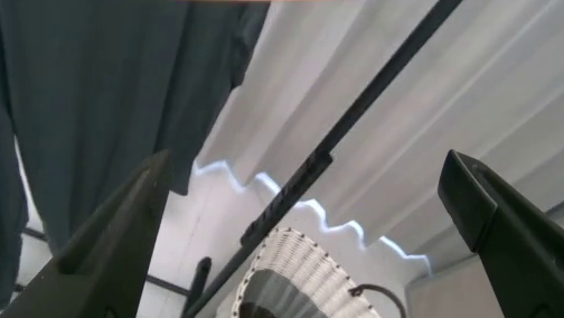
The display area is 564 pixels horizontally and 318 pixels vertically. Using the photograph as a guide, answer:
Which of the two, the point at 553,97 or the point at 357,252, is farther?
the point at 357,252

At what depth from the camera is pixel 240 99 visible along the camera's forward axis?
1.168m

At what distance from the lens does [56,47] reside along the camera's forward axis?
0.394 metres

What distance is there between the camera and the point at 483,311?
47.42 inches

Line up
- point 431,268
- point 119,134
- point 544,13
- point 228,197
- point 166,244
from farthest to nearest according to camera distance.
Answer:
point 431,268, point 228,197, point 166,244, point 544,13, point 119,134

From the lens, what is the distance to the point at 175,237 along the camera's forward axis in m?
1.162

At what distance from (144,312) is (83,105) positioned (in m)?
0.709

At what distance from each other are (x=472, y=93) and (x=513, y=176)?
1.302 feet

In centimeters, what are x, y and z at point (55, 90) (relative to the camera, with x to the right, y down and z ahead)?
(-27.2, -8.3, 43.0)

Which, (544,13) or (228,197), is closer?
(544,13)

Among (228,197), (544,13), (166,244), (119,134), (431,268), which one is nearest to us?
(119,134)

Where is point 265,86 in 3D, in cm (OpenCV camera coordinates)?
(-5.0, -22.8, 114.7)

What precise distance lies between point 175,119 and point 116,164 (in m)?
0.137

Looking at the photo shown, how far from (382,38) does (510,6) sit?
0.327 m

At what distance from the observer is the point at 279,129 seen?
1.280 metres

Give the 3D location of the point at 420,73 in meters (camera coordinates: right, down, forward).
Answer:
(0.414, -0.256, 1.079)

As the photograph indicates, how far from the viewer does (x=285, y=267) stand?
2.936 feet

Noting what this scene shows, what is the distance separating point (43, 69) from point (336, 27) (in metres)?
0.797

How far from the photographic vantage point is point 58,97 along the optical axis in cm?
44.1

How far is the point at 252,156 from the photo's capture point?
136.6cm

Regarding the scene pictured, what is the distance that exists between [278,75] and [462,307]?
1.053m

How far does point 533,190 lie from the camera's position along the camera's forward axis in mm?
1311

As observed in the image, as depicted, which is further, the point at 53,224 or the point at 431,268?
the point at 431,268
